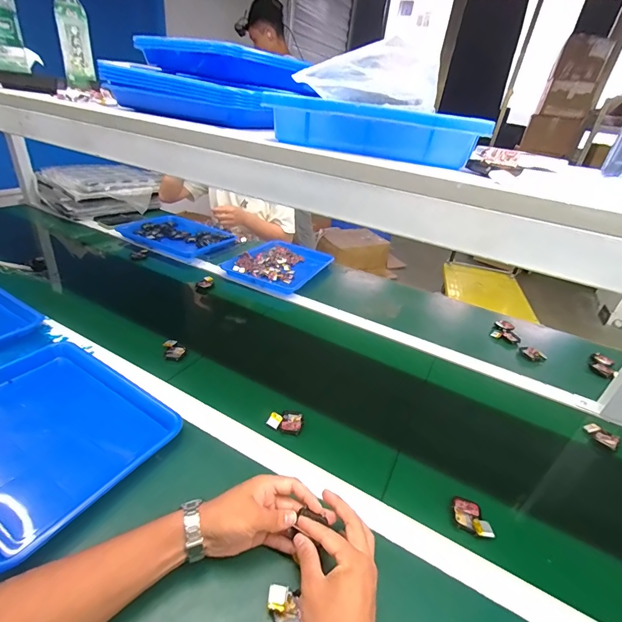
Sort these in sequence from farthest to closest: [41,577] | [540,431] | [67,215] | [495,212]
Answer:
[67,215], [540,431], [41,577], [495,212]

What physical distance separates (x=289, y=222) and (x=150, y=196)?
0.55m

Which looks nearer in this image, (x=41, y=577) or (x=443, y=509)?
(x=41, y=577)

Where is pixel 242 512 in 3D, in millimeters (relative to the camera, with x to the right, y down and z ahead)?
(-74, 218, 379)

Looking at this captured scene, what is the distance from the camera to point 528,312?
203.5cm

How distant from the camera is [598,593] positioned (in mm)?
403

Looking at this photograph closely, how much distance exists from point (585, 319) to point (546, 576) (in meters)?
2.40

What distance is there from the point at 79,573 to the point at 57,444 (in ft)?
0.74

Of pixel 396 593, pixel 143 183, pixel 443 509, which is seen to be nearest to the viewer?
pixel 396 593

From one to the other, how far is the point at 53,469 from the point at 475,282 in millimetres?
2331

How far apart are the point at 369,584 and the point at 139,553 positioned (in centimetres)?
22.7

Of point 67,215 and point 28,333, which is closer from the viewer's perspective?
point 28,333

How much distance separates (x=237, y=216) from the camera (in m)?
1.25

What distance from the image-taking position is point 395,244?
273.0 cm

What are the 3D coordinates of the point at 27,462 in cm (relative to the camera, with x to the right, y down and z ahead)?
(-37.6, 20.2, 46.6)

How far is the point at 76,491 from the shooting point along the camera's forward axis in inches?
17.48

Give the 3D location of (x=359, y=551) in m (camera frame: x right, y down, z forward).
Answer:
(0.048, 0.239, 0.349)

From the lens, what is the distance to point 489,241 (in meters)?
0.29

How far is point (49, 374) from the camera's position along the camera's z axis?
0.59 meters

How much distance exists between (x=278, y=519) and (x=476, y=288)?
86.83 inches

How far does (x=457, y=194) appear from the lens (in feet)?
0.93

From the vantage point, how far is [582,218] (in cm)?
25.5

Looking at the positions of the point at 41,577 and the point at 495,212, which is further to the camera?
the point at 41,577
